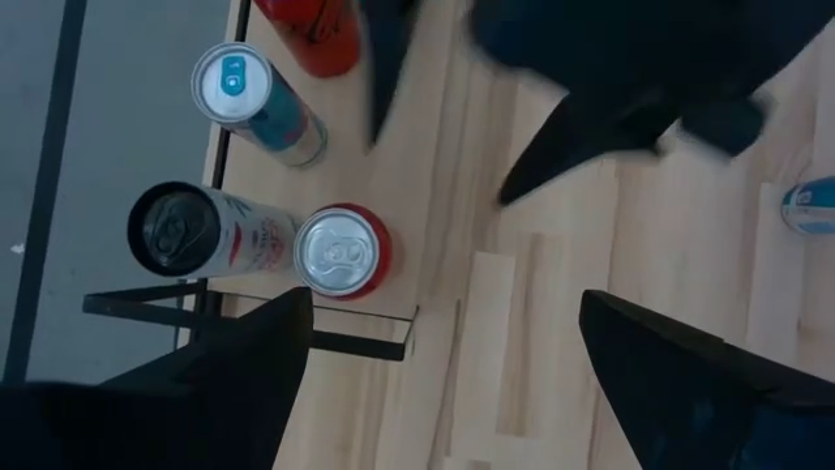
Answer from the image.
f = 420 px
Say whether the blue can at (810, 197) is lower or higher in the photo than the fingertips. Higher
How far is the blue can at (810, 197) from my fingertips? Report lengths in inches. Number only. 17
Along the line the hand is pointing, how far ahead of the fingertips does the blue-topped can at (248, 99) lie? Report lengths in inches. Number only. 7
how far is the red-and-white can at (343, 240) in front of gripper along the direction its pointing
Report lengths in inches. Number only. 6
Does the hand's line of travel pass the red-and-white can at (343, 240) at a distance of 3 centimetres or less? No
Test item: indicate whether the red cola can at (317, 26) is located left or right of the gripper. left
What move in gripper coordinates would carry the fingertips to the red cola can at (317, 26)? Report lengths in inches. 3 left, 4 up, 10 forward
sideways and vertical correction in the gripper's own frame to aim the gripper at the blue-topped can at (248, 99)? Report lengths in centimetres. 12 left, 5 up
